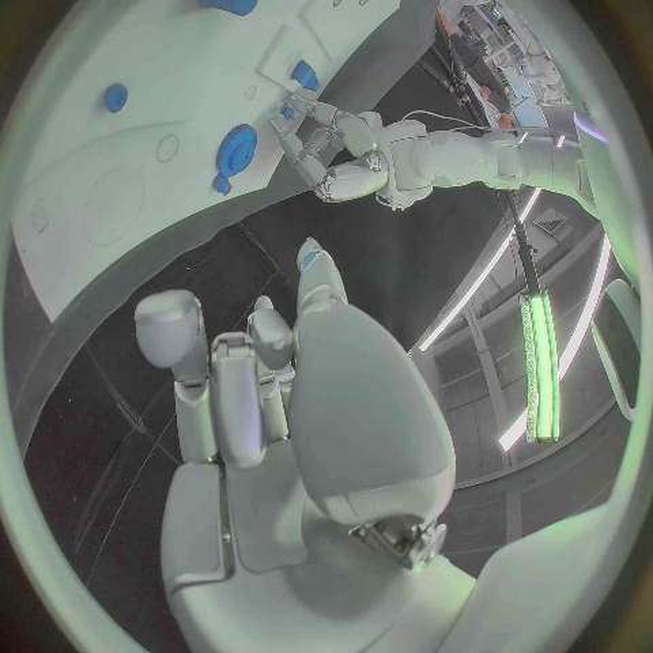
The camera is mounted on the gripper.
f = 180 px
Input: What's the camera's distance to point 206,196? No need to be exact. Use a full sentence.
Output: From the viewpoint of this photo, point 206,196 is 20 cm away.
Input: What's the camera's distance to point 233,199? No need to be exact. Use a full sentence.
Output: The depth of point 233,199 is 28 cm.
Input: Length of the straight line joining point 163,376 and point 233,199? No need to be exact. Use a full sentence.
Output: The distance separating point 163,376 and point 233,199 is roughly 57 cm.
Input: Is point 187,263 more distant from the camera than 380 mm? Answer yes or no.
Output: Yes.
